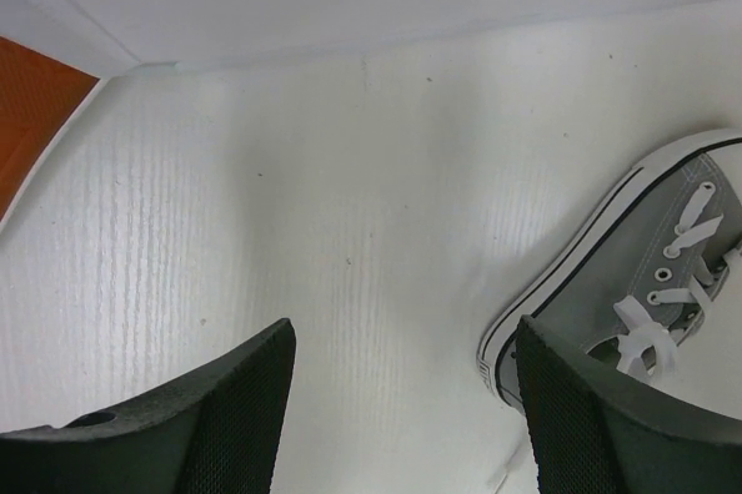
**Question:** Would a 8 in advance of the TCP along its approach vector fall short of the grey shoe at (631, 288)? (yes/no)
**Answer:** No.

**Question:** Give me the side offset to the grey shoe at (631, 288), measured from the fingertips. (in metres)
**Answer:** right by 0.138

